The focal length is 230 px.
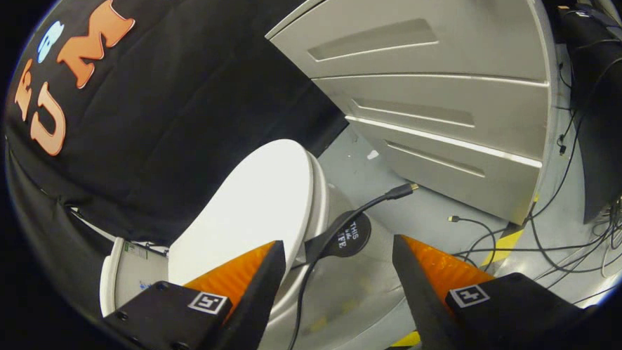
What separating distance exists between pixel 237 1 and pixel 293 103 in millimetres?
643

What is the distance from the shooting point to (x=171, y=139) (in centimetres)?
89.7

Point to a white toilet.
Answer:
(314,287)

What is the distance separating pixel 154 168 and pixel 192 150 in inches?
8.88

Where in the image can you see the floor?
(387, 200)

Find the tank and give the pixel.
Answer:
[123,274]

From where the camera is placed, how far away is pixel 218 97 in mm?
902

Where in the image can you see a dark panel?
[611,123]

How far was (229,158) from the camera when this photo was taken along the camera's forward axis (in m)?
1.087

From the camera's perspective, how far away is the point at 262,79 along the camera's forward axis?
3.088ft

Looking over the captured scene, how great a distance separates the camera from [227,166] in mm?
1106

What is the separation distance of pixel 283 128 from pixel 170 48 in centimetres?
71.3

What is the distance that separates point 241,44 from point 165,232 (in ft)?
3.983

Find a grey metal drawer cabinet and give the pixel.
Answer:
(436, 81)

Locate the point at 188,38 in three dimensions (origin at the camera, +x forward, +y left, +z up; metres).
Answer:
(0.693, 0.539, 0.620)

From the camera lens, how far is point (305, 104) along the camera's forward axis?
1.105m

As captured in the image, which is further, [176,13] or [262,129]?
[262,129]

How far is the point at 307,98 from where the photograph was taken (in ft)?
3.575

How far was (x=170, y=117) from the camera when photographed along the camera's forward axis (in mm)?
843

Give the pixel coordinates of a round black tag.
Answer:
[353,235]

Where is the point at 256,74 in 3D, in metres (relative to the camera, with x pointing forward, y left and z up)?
(0.919, 0.256, 0.502)

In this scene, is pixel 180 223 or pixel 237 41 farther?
pixel 180 223

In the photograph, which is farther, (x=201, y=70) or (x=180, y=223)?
(x=180, y=223)
